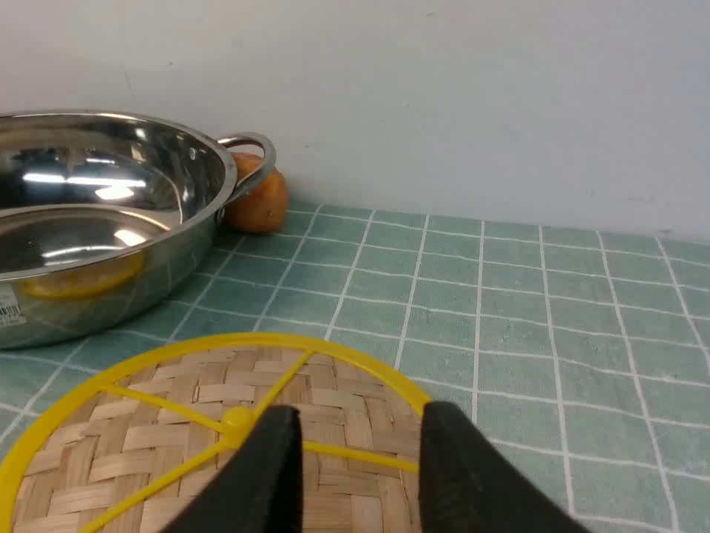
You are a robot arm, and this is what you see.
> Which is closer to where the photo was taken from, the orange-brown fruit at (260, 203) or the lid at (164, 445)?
lid
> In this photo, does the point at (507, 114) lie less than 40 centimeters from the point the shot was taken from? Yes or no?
No
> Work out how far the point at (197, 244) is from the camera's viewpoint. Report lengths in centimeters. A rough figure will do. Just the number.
44
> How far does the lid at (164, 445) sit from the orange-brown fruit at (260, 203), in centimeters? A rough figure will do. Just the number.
26
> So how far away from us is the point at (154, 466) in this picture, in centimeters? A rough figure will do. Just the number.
30
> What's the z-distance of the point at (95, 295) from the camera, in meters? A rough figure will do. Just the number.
0.39
